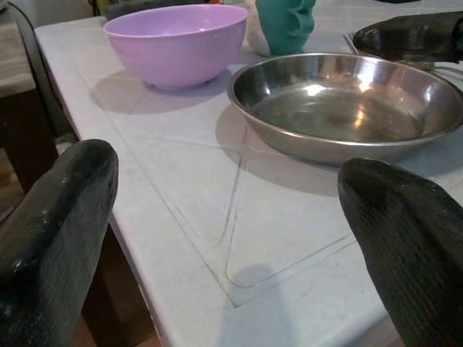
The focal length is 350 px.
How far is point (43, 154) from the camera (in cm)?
50.0
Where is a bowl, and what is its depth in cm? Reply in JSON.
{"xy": [175, 46], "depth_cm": 29.8}
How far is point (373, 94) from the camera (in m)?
0.284
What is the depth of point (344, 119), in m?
0.264
